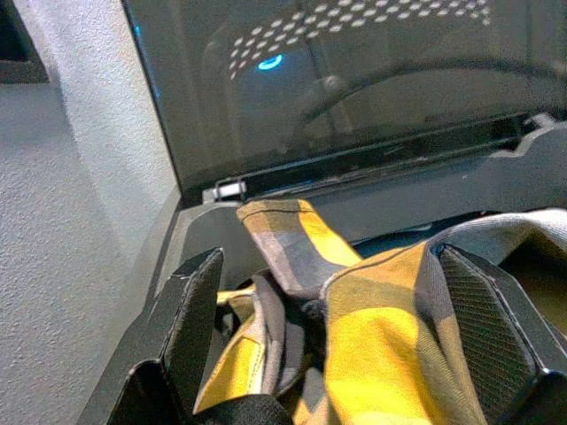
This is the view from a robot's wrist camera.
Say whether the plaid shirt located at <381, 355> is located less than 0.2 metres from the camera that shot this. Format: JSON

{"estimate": true}

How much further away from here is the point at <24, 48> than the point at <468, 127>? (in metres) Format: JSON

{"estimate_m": 0.059}

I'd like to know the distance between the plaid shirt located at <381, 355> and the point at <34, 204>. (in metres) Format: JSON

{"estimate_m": 0.418}

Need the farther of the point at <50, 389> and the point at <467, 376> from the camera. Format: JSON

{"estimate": "point at <50, 389>"}

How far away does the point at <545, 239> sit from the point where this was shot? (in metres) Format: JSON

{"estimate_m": 0.108}

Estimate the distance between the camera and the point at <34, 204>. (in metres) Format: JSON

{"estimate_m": 0.385}

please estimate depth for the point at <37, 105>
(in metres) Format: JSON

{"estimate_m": 0.441}

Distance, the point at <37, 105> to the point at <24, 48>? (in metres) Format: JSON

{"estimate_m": 0.077}

